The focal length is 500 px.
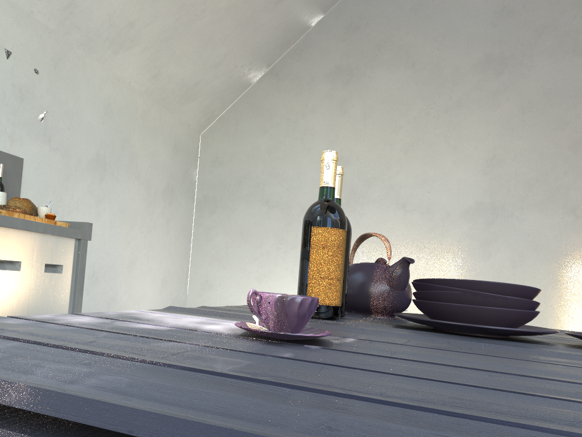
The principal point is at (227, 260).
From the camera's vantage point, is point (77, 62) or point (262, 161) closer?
point (77, 62)

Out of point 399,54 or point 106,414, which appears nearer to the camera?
point 106,414

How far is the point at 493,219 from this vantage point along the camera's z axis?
13.9ft

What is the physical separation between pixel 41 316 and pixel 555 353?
2.29 ft

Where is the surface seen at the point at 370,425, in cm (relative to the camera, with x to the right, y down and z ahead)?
(7, 8, 25)

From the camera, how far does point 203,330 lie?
608mm

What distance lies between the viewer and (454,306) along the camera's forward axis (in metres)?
0.91

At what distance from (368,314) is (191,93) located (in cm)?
383

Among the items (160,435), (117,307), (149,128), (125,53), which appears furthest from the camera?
(149,128)

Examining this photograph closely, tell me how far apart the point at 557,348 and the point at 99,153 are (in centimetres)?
344

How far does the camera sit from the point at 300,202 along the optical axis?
4.87 metres

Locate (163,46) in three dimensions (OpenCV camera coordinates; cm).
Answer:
(-51, -170, 394)

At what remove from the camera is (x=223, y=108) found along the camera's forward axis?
5.18m

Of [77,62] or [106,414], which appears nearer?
[106,414]

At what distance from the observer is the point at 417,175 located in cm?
448

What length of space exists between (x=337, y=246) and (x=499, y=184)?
391 cm

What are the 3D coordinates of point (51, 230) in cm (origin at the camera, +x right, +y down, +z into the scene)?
(-91, -16, 253)

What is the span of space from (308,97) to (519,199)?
2107mm

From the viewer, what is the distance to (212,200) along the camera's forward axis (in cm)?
522

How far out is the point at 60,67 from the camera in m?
3.32

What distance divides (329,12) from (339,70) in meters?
0.60

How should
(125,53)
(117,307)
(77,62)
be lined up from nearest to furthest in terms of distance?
1. (77,62)
2. (125,53)
3. (117,307)

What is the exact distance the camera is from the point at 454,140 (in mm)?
4380
